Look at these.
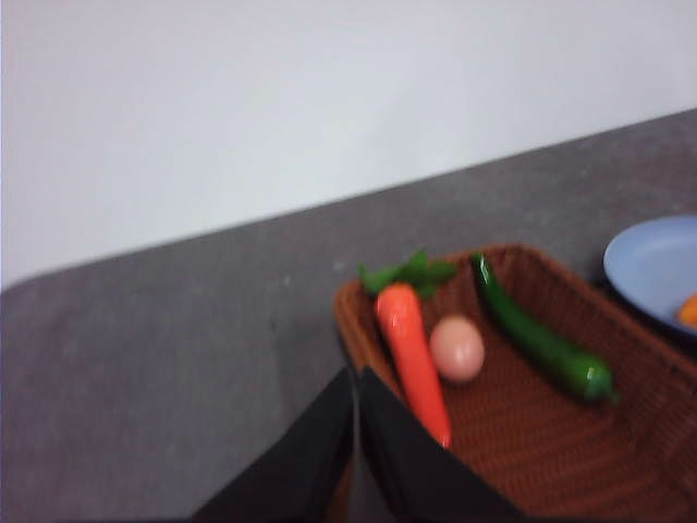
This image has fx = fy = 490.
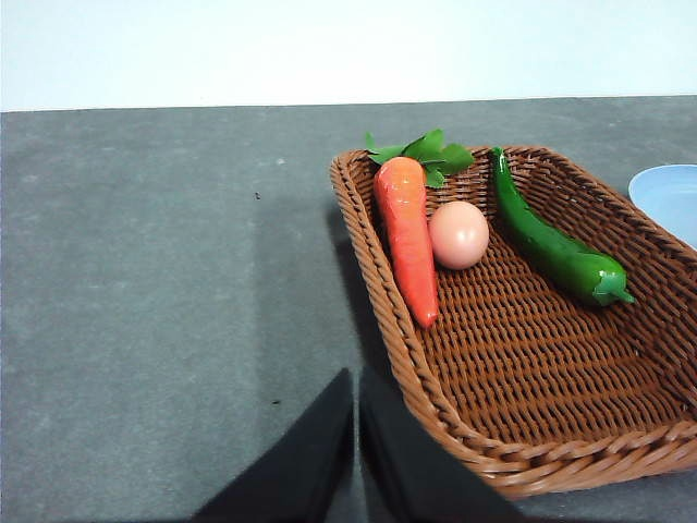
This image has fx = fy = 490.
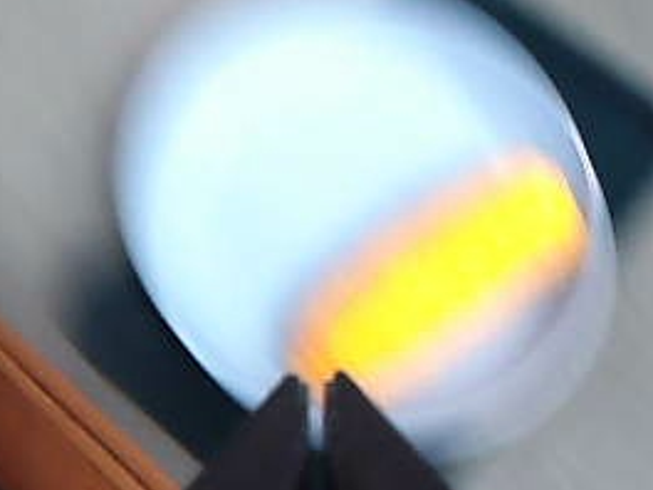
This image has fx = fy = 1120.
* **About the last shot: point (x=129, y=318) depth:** 47 cm
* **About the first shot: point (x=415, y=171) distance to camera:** 81 cm
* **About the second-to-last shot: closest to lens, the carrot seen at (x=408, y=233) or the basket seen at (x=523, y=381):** the basket
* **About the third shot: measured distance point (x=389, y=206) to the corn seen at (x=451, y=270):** 4 cm
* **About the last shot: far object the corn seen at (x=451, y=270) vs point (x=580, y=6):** point (x=580, y=6)
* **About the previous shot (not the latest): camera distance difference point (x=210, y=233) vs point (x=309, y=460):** 33 cm
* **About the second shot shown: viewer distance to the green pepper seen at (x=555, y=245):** 34 cm
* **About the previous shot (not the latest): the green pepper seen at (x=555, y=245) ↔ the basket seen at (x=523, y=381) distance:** 11 cm
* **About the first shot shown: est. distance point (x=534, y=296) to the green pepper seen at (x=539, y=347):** 7 cm
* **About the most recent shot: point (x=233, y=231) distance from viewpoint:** 49 cm
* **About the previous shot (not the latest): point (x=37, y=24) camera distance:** 60 cm
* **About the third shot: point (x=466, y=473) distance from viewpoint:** 46 cm
